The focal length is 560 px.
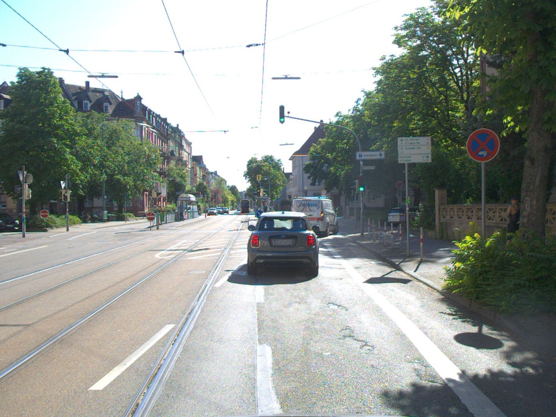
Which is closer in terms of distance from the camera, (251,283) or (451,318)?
(451,318)

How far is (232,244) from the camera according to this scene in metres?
21.8

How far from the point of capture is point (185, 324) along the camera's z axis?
7.32 m

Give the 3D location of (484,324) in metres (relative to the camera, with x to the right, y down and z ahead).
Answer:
(2.79, 1.49, 7.53)

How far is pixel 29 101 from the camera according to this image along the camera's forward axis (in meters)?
49.4

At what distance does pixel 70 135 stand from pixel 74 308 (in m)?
45.4

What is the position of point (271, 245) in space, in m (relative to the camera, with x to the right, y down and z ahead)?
(-0.14, 0.78, 12.58)

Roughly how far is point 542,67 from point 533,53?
0.69m

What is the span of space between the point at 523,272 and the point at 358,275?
5.08 meters

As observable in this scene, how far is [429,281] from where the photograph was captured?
40.0 feet

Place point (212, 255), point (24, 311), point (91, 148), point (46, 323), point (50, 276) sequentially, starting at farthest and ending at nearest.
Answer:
point (91, 148) → point (212, 255) → point (50, 276) → point (24, 311) → point (46, 323)

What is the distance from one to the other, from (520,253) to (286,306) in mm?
3577

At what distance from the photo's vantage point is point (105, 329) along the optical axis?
698 centimetres

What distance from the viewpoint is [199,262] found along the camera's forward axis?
15.1m

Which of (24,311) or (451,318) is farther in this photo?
(24,311)

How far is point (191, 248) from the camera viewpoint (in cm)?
2023

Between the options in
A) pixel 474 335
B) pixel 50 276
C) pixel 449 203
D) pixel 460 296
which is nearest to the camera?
pixel 474 335

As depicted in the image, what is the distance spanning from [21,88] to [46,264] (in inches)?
1481

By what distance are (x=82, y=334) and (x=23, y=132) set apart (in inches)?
1787

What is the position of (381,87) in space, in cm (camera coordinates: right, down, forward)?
(711, -795, 3841)

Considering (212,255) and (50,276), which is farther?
(212,255)

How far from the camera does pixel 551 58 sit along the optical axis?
810cm

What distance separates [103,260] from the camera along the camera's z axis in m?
16.5
